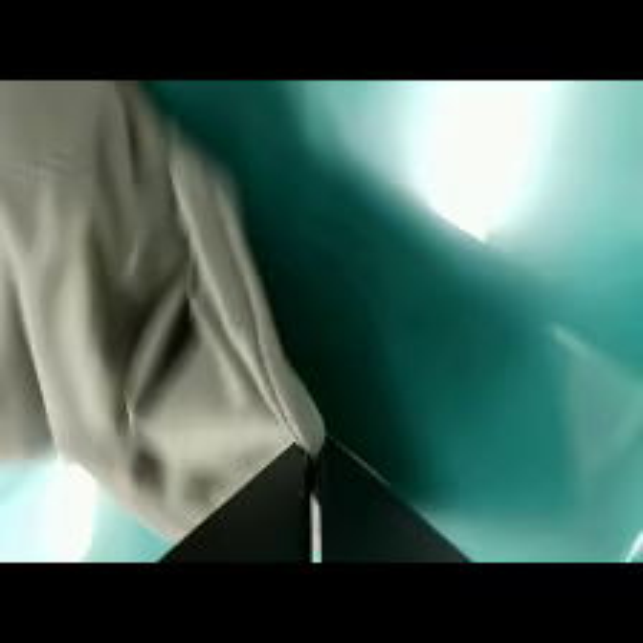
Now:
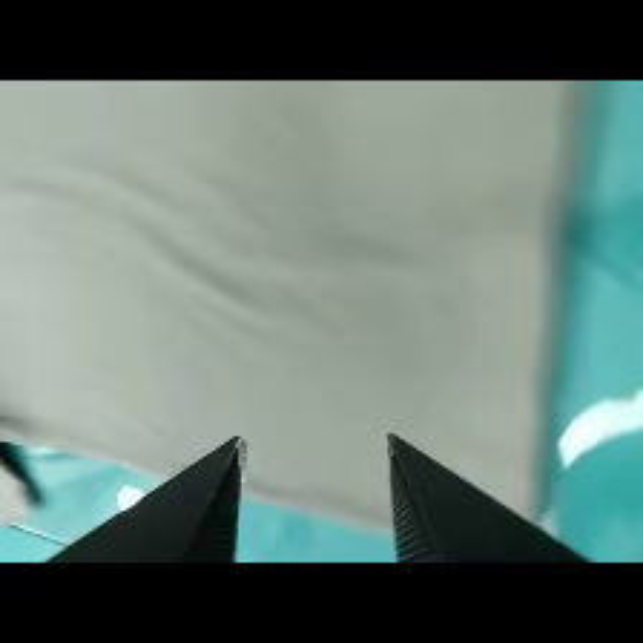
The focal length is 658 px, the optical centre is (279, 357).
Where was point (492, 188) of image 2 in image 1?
out of view
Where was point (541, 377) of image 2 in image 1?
out of view
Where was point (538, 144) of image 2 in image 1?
out of view
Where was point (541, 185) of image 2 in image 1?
out of view
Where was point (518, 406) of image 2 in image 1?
out of view
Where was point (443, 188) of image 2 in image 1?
out of view
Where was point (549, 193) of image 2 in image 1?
out of view
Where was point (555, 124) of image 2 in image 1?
out of view
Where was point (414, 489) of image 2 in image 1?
on the gripper
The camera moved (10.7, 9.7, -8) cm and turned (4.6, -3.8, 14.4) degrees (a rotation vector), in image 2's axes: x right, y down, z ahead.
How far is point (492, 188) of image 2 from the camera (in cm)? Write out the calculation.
In image 1: out of view, so can't triangulate
Depth ≈ 25.8 cm
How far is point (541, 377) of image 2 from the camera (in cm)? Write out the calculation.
In image 1: out of view, so can't triangulate
Depth ≈ 27.7 cm
